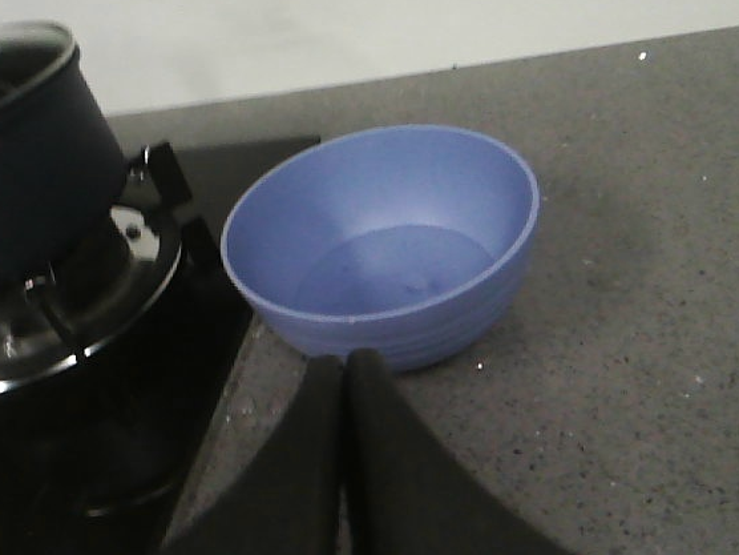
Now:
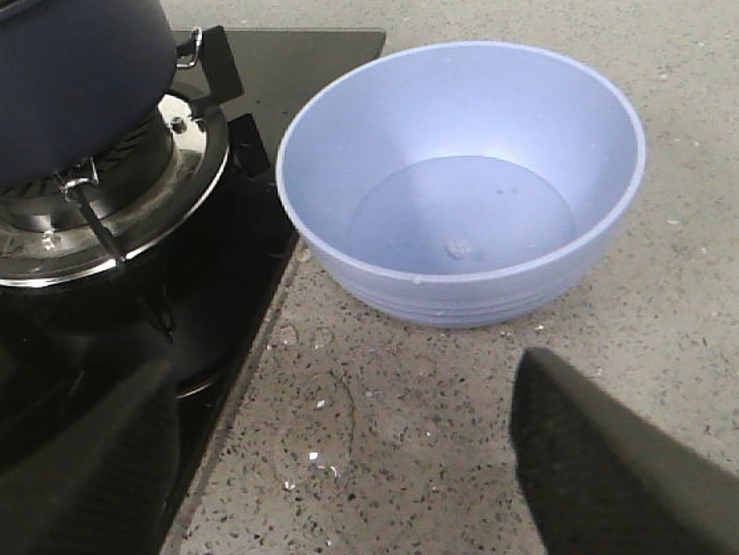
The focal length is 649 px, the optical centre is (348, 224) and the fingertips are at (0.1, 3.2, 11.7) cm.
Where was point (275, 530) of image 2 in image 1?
out of view
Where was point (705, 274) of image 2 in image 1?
[620, 302]
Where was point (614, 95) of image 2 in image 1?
[508, 154]
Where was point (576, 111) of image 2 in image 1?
[483, 174]
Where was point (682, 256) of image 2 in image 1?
[598, 289]
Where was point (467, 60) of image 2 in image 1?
[385, 143]
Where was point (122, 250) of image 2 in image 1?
[82, 346]
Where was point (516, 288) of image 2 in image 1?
[441, 318]
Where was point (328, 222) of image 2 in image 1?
[276, 294]
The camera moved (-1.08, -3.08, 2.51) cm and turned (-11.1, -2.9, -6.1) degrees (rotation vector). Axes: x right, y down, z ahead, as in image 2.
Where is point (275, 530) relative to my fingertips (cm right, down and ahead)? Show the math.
Match in image 1: out of view, so can't triangulate
Estimated depth ≈ 24.4 cm
Right of the camera = (x − centre x) × depth ÷ focal length = (275 − 348) × 24.4 ÷ 649 = -2.7 cm
Down from the camera = (y − centre y) × depth ÷ focal length = (530 − 224) × 24.4 ÷ 649 = 11.5 cm
From the fingertips = (right, down, depth) − fingertips = (-2.7, 11.5, 24.4) − (0.1, 3.2, 11.7) = (-2.8, 8.3, 12.7) cm
Is that point where the fingertips would close? no
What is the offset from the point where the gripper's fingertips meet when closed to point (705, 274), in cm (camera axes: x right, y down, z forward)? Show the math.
Match in image 1: (620, 302)
Lens distortion: small
With the camera's turn undone = (620, 302) rotated by (11.1, 2.9, 6.1) degrees = (654, 207)
Disparity in y = 207 − 274 = -67 px
Pixels from centre = 207 − 224 = -17 px
Depth = (focal length × move down − pixels from centre × move ahead) ÷ disparity = (649 × (-3.08) − (-17) × 2.51) ÷ (-67) = (-1998.92 − (-42.67)) ÷ (-67) = -1956.25 ÷ (-67) = 29.2 cm
Right of the camera ≈ 15.8 cm
Down from the camera ≈ 2.2 cm
From the fingertips = (right, down, depth) − fingertips = (15.8, 2.2, 29.2) − (0.1, 3.2, 11.7) = (15.7, -1.0, 17.5) cm
Is that point where the fingertips would close? no
